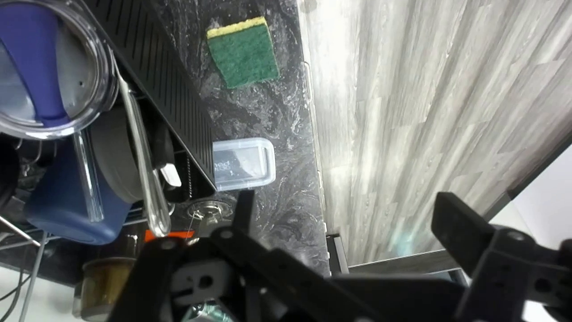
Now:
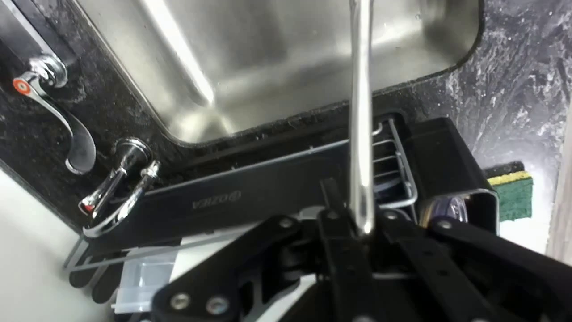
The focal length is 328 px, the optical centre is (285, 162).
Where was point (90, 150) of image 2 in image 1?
out of view
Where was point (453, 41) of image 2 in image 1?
out of view
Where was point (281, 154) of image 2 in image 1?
out of view
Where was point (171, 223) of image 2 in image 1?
out of view
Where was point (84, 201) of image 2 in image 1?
out of view
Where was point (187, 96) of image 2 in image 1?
out of view
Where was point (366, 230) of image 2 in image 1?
moved
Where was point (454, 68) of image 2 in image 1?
out of view
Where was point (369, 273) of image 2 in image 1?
on the gripper
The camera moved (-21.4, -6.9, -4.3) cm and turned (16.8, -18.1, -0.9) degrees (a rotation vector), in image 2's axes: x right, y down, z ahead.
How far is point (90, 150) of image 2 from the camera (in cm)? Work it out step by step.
Same point in image 1: out of view, so can't triangulate
Depth by eye ≈ 36.9 cm
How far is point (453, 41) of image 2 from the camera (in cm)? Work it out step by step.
Same point in image 1: out of view, so can't triangulate
Depth by eye ≈ 37.8 cm
